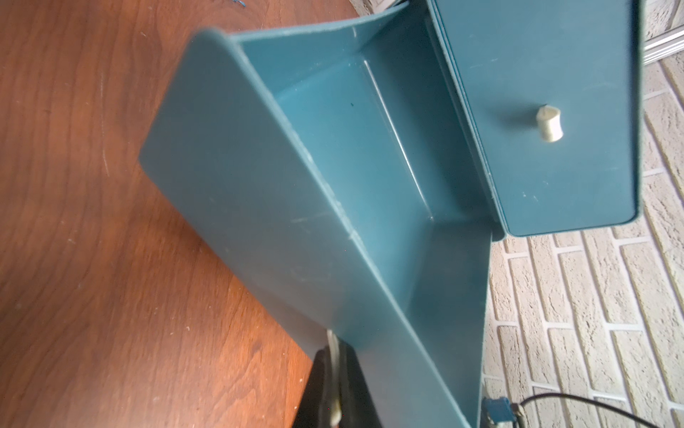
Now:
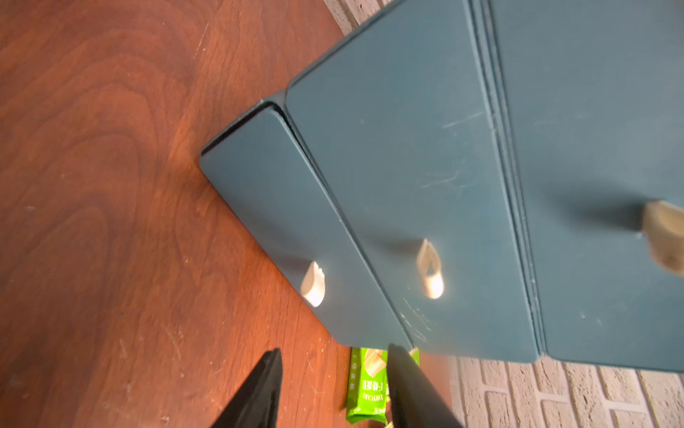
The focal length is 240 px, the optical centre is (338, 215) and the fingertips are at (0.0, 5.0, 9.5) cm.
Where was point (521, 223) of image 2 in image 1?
[475, 132]
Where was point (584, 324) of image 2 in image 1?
[526, 202]
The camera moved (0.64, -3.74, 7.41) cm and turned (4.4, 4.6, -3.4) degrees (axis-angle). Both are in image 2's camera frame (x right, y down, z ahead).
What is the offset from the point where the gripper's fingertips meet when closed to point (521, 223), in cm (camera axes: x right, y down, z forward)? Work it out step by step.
Match in image 1: (475, 132)
Lens distortion: small
Corrected for the turn = (475, 132) rotated by (-4.4, -4.6, 3.4) degrees = (452, 162)
Disparity in x = 452 - 521 = -69 px
Pixels from centre = 452 - 338 = 114 px
Depth = (focal length * move right - pixels from centre * move ahead) / disparity = (240 * 0.64 - 114 * 7.41) / (-69) = (153.6 - 844.74) / (-69) = -691.14 / (-69) = 10.0 cm
Right of the camera = (x - centre x) * depth / focal length = (521 - 338) * 10.0 / 240 = 7.6 cm
Down from the camera = (y - centre y) * depth / focal length = (223 - 215) * 10.0 / 240 = 0.3 cm
From the fingertips = (right, down, depth) - fingertips = (7.6, 0.3, 10.0) - (0.0, 5.0, 9.5) = (7.6, -4.7, 0.5) cm
Between the fingers? no
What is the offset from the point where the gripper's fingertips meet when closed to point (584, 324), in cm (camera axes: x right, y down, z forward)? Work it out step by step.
Match in image 1: (526, 202)
Lens distortion: small
Corrected for the turn = (526, 202) rotated by (-4.4, -4.6, 3.4) degrees = (497, 231)
Disparity in y = 231 - 324 = -93 px
Pixels from centre = 231 - 215 = 16 px
Depth = (focal length * move down - pixels from centre * move ahead) / disparity = (240 * (-3.74) - 16 * 7.41) / (-93) = (-897.6 - 118.56) / (-93) = -1016.16 / (-93) = 10.9 cm
Right of the camera ≈ 11.2 cm
Down from the camera ≈ 4.7 cm
From the fingertips = (right, down, depth) - fingertips = (11.2, 4.7, 10.9) - (0.0, 5.0, 9.5) = (11.2, -0.3, 1.4) cm
Between the fingers? no
